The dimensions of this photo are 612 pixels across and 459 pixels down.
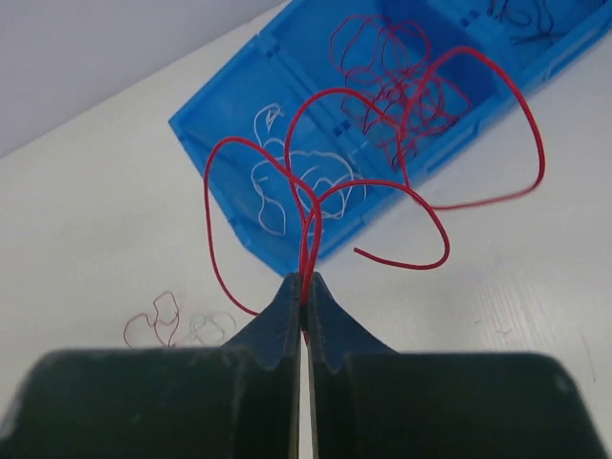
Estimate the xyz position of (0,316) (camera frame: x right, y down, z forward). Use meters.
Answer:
(-0.562, 0.149, 0.677)

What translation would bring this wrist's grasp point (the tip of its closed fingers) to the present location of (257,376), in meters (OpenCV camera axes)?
(-0.004, -0.002, -0.108)

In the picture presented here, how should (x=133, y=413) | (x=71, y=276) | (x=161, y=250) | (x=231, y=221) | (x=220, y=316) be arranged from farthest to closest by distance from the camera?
(x=71, y=276), (x=161, y=250), (x=220, y=316), (x=231, y=221), (x=133, y=413)

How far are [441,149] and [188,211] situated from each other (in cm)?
36.6

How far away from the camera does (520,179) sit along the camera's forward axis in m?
0.40

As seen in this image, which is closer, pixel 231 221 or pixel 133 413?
pixel 133 413

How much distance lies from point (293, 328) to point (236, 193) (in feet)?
1.22

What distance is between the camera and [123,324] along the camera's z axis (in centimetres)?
56.4

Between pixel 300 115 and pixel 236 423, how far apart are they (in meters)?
0.51

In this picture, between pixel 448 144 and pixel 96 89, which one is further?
pixel 96 89

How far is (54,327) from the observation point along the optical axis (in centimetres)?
61.9

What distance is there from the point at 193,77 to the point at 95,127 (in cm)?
22.4

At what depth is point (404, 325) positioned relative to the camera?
414mm

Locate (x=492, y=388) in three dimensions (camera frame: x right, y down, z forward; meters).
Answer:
(0.016, 0.013, 0.031)

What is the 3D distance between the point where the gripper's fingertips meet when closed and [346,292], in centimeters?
30.5

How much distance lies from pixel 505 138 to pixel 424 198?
109 mm

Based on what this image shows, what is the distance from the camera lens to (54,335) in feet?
2.02

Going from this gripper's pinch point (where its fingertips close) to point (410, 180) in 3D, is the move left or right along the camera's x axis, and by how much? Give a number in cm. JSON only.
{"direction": "right", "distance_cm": 11.0}

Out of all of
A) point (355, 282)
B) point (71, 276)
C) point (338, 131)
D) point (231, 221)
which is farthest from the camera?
point (71, 276)

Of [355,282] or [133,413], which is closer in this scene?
[133,413]

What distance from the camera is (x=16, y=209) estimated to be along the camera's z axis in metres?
0.72

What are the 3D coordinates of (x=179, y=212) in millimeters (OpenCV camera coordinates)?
(-194, -33, 566)

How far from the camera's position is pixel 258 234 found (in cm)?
40.8

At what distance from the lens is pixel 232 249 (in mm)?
518

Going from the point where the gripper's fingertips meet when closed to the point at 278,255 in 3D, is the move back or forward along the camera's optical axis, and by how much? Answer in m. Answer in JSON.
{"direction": "forward", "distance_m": 0.260}

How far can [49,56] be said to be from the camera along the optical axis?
576 millimetres

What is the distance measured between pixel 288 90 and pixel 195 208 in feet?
0.71
